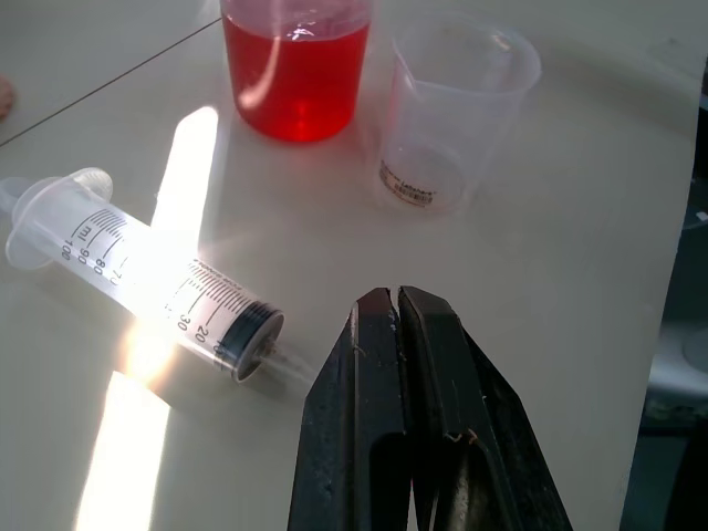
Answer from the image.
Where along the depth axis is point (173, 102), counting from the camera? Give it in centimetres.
29.7 centimetres
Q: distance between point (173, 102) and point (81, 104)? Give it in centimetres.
5.8 centimetres
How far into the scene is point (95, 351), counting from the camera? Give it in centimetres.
19.6 centimetres
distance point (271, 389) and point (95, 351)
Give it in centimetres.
8.1 centimetres
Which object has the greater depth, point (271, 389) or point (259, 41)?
point (259, 41)
